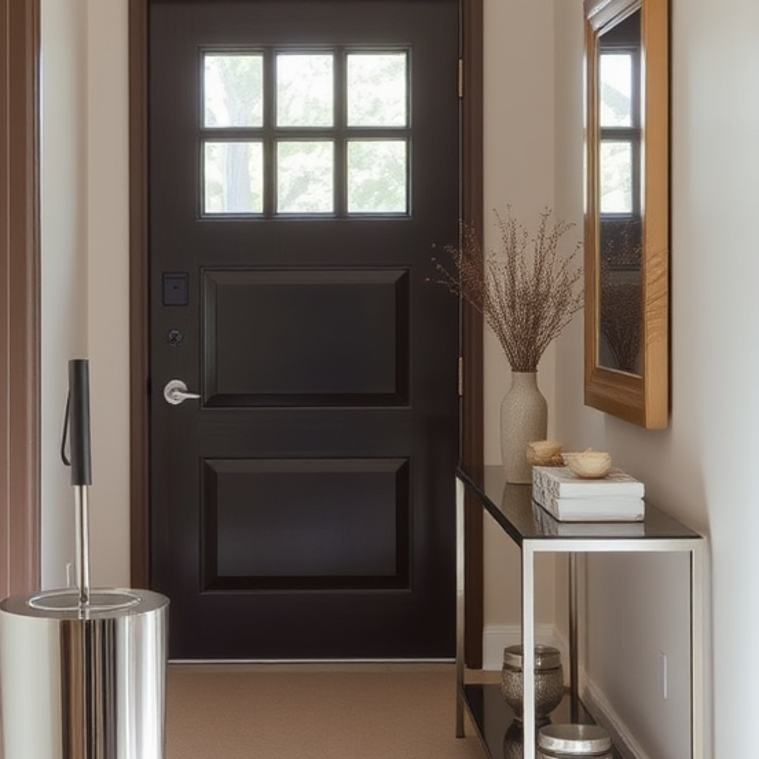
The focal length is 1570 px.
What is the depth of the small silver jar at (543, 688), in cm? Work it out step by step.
Endpoints: (541, 644), (541, 722)
True size ≈ 19.4 cm
Size in pixels = 722 - 644 = 78 px
Distance from the camera = focal length × true size / size in pixels = 1570 × 19.4 / 78 = 390.5 cm
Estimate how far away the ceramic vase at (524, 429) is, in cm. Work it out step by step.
Endpoints: (523, 371), (523, 483)
True size ≈ 29.8 cm
Size in pixels = 483 - 371 = 112 px
Distance from the camera = focal length × true size / size in pixels = 1570 × 29.8 / 112 = 417.7 cm
